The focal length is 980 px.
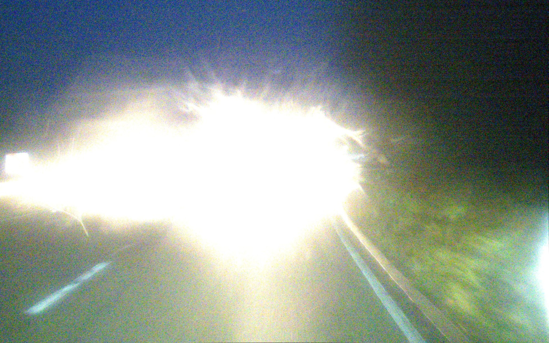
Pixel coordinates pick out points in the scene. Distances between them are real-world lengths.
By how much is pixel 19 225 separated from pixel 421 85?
16.6 m

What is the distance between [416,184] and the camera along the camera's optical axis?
23123 millimetres

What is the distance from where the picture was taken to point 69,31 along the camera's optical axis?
25.2 meters

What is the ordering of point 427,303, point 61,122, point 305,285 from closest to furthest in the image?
point 427,303
point 305,285
point 61,122

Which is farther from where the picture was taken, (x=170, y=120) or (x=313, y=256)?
(x=170, y=120)

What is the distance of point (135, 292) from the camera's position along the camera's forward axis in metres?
10.6

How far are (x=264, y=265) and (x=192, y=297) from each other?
9.35ft

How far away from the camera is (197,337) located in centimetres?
792

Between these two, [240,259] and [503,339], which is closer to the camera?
[503,339]

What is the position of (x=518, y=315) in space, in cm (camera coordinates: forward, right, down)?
(736, 185, 110)

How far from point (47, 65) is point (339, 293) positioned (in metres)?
16.2

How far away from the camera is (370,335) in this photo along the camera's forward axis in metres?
8.37

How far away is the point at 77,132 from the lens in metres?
25.3

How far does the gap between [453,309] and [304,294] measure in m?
2.23

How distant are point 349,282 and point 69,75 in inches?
605

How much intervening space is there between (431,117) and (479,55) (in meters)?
13.0

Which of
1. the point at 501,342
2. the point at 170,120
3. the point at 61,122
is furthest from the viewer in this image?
the point at 170,120

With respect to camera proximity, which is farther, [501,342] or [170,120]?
[170,120]

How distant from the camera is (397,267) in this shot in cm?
1310

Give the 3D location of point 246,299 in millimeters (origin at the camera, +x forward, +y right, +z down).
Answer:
(10248, -275, 1362)

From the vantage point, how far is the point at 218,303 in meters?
9.82

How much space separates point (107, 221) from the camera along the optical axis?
25253 mm

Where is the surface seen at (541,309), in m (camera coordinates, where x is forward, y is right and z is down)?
(6.83, 1.87, 0.98)
